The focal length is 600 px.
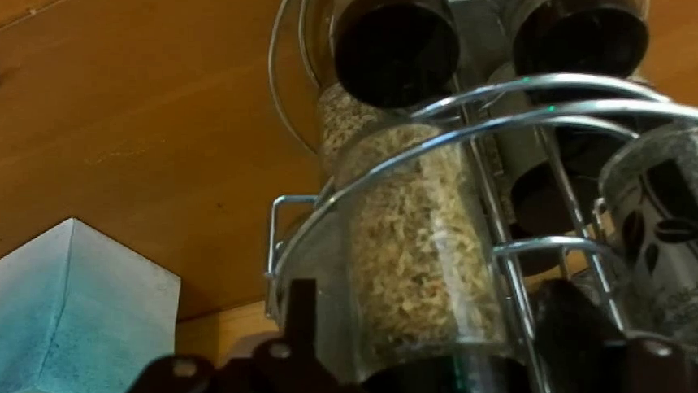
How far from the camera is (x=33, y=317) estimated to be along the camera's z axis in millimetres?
388

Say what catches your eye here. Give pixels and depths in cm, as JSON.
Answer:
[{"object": "container", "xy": [431, 254], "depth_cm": 14.9}, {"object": "salt rack", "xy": [610, 106], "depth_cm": 17.2}]

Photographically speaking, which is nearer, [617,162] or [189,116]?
[617,162]

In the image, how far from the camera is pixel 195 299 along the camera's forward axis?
519 millimetres

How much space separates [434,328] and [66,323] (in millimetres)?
326

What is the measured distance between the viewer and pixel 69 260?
1.333ft

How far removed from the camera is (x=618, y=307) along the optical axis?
18.1 cm

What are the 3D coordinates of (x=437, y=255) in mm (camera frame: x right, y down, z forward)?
(22, 15, 148)

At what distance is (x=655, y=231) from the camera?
0.569ft

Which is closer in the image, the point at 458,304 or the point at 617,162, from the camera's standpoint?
the point at 458,304

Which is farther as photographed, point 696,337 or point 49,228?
point 49,228

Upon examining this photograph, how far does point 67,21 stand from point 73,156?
0.332 feet

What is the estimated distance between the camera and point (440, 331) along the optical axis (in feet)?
0.447

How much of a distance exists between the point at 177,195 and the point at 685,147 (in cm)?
31.9

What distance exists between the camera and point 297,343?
123 mm

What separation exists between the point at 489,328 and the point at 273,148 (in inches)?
10.47

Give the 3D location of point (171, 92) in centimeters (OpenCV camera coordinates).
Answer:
(-10.2, -6.0, 34.4)

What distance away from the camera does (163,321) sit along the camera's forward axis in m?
0.455
